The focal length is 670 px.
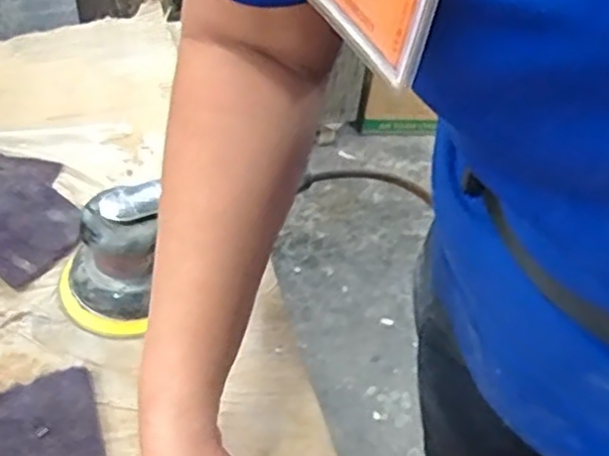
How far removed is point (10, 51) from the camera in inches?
31.02

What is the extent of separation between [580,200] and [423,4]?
0.281ft

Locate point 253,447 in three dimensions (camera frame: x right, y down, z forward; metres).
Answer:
(-0.037, 0.154, 0.462)

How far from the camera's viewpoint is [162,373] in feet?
1.144

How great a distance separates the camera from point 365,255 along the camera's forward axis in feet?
5.242

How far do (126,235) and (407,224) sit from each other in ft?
4.038

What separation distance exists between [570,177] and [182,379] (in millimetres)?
202

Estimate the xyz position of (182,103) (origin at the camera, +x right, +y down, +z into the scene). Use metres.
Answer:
(-0.070, -0.069, 0.377)

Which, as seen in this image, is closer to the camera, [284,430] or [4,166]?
[284,430]

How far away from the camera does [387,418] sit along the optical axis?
4.336ft

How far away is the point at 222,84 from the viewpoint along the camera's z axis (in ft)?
1.217

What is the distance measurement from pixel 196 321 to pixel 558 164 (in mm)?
189

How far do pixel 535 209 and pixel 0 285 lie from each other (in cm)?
44.1

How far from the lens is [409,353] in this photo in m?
1.440

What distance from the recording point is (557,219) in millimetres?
269

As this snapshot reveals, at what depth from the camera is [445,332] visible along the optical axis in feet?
1.806

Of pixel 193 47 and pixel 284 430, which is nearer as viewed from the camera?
pixel 193 47

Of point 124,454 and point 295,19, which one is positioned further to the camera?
point 124,454

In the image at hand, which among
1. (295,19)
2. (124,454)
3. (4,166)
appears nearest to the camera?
(295,19)

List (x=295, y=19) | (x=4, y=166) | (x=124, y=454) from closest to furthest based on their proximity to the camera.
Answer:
(x=295, y=19) → (x=124, y=454) → (x=4, y=166)

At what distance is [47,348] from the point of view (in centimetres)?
49.8

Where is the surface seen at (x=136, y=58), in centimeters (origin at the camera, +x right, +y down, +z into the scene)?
(-20.4, -20.2, 79.8)

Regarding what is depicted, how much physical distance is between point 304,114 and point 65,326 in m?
0.266
